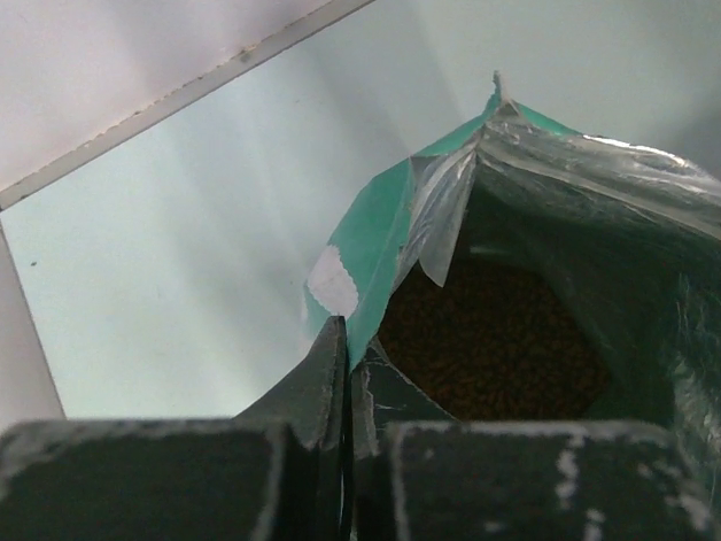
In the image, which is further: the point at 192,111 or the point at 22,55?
the point at 192,111

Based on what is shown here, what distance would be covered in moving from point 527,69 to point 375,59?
0.144 metres

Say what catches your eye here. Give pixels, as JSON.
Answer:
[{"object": "bag", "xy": [385, 224]}]

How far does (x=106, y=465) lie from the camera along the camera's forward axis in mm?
32

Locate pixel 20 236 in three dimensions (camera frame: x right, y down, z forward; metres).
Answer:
(-0.399, -0.040, 0.571)

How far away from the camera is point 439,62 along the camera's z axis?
0.471 meters

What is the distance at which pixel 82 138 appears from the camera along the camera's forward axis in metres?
0.552

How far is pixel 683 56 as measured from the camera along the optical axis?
424mm

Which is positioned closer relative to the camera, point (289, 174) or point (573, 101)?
point (573, 101)

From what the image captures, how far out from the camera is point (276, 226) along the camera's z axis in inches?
19.75

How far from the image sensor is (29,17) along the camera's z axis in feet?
1.245

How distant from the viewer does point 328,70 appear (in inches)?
19.49

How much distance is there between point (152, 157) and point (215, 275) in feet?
0.492

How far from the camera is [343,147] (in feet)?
1.604

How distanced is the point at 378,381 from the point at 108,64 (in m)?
0.489

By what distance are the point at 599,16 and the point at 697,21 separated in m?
0.079

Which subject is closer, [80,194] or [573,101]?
[573,101]

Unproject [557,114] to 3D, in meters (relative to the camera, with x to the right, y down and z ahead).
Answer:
(0.178, -0.141, 0.446)
